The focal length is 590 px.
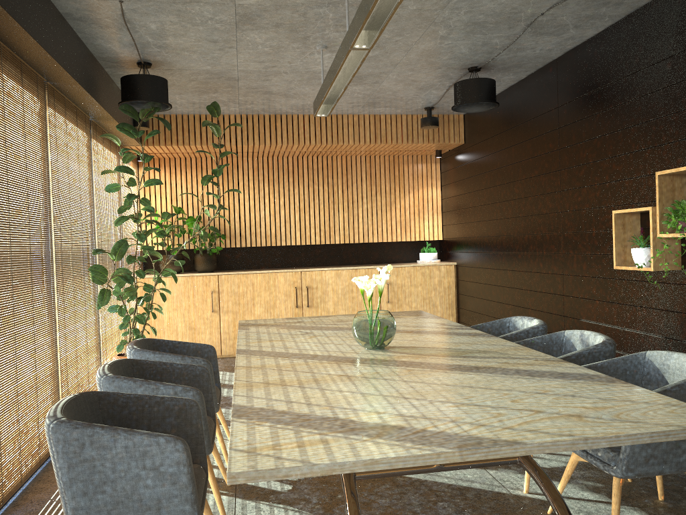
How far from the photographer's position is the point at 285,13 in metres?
4.79

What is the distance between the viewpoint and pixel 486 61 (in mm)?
6269

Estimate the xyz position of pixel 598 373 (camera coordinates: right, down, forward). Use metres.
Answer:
(1.28, 0.58, 2.97)

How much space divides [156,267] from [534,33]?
6575 millimetres

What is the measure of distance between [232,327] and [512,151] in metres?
4.68

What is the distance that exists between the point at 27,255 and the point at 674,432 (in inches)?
166

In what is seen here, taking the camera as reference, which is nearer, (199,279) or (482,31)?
(482,31)

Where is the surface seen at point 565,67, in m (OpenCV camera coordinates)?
(2.27, -1.94, 6.08)

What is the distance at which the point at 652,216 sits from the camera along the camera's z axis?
4521mm

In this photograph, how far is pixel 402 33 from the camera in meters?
5.34

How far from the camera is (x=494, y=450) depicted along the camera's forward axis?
1.97m

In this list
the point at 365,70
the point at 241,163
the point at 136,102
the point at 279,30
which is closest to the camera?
the point at 279,30

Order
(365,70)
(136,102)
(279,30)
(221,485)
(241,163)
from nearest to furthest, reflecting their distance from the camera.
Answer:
(221,485)
(279,30)
(136,102)
(365,70)
(241,163)

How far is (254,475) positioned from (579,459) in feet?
7.40

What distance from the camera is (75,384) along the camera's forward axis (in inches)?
215

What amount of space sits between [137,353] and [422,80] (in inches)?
178

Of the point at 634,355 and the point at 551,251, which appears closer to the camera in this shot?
the point at 634,355

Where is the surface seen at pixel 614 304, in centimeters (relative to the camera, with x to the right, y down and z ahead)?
(248, 42, 542)

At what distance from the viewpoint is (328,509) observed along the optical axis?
363 cm

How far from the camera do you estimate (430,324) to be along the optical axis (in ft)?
16.1

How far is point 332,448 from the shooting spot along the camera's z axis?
79.0 inches

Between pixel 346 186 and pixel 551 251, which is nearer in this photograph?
pixel 551 251

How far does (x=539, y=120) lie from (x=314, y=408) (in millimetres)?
5197
